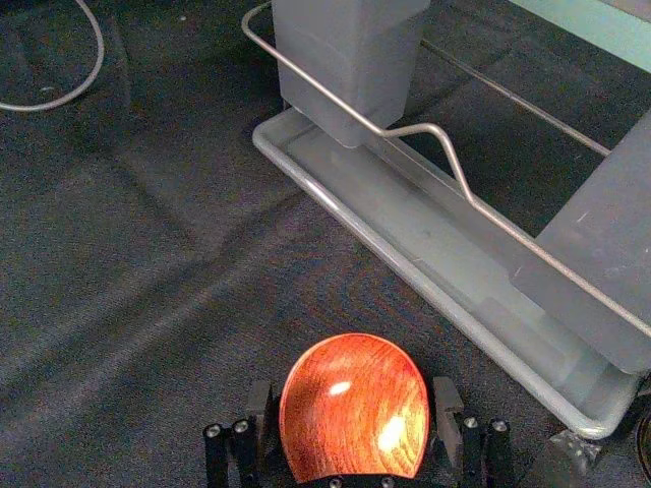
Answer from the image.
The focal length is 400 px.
1. Distance of pixel (517, 287) from the lens (inches)? Digits only.
6.6
2. Along the viewing direction, how far away is pixel (609, 158) (inches)? Digits only.
4.3
3. Report the depth value at pixel (407, 426). In inches, please. Digits only.
6.4
4. Which of these is closer to the viewer: pixel (367, 238) or pixel (564, 197)?
pixel (367, 238)
5. What is the depth value of pixel (594, 326) (inches)? Digits only.
5.8
